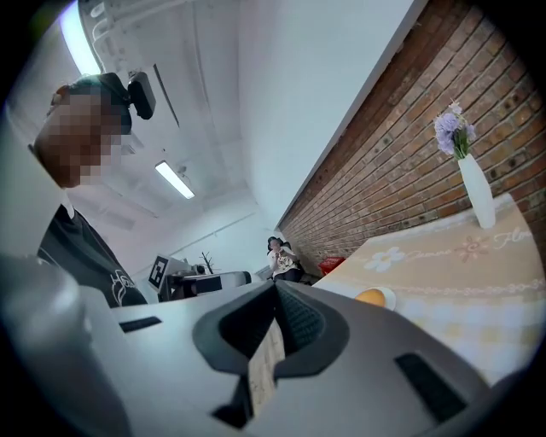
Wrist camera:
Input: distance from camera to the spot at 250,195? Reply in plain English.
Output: The camera sees the spot at 250,195 at a depth of 3.725 meters.
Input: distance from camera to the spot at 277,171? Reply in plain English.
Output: The camera sees the spot at 277,171 at a depth of 1.610 meters.
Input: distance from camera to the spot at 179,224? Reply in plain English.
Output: The camera sees the spot at 179,224 at a depth of 3.240 meters.
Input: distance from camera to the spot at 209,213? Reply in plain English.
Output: The camera sees the spot at 209,213 at a depth of 3.437 meters.
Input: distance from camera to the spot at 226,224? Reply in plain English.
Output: The camera sees the spot at 226,224 at a depth of 3.402 meters.
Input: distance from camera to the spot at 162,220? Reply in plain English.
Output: The camera sees the spot at 162,220 at a depth of 3.182 meters.
